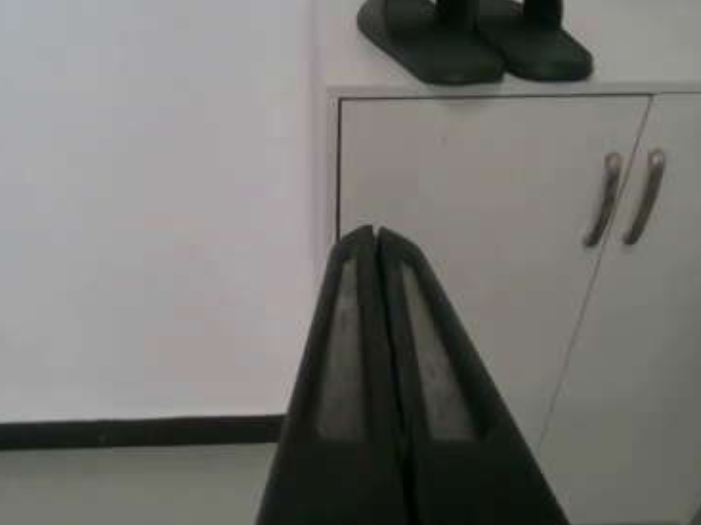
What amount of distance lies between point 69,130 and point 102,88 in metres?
0.07

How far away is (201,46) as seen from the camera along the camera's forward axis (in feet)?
2.17

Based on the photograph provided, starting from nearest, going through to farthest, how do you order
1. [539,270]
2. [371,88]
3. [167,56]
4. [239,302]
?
1. [371,88]
2. [539,270]
3. [167,56]
4. [239,302]

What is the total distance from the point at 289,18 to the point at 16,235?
429 millimetres

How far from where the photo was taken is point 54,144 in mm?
699

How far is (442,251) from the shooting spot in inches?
20.10

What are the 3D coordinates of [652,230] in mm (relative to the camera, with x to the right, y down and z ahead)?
(248, -27, 526)

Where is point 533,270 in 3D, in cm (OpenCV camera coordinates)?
(15.4, 0.6, 53.5)

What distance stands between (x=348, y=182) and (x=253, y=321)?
1.482ft

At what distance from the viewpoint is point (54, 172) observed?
2.354 feet

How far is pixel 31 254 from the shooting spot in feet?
2.54

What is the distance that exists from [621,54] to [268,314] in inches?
21.35

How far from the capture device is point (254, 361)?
0.91 metres

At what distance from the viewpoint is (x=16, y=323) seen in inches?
32.72

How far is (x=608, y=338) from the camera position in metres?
0.59

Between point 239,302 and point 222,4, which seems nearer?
point 222,4

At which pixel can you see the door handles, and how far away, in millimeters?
[608, 201], 494 millimeters

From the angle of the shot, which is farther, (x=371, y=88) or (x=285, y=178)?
(x=285, y=178)
